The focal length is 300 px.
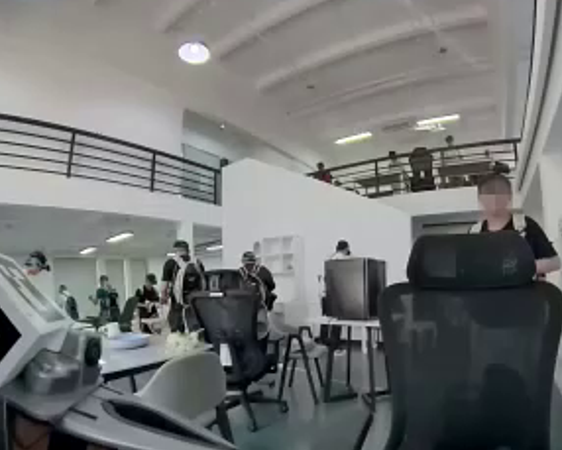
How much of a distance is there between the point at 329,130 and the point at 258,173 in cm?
299.1

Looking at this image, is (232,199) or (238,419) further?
(232,199)

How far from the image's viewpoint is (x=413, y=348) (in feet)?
2.336

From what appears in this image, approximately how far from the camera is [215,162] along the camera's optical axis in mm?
6893

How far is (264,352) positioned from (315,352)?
26.10 inches

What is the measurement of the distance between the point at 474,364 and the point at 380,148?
7.108 metres

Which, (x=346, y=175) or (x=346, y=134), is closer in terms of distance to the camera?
(x=346, y=175)

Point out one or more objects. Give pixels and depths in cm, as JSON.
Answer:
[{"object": "chair", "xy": [470, 356], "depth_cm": 63.0}]

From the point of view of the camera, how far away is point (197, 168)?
6.495 metres

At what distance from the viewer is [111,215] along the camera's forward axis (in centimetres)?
501.2

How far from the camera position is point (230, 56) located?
245.36 inches

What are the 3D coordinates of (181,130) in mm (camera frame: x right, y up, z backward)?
(-2018, 1955, -6251)

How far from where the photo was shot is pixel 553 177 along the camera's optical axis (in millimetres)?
2371

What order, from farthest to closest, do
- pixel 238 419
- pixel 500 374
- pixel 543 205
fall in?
pixel 543 205
pixel 238 419
pixel 500 374

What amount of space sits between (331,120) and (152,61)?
4.296 m

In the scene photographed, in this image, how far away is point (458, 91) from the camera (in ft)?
19.298

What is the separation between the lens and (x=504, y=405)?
532 mm

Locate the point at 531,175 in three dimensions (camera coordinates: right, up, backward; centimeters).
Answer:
(301.9, 80.5, -301.6)
